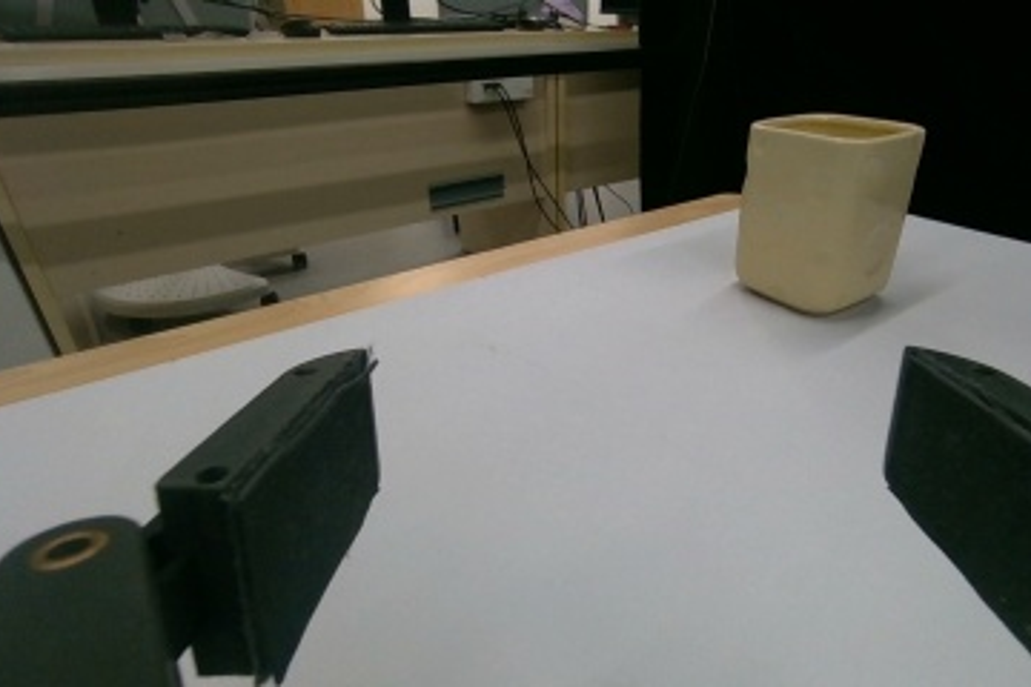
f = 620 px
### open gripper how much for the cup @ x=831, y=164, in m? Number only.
0.093

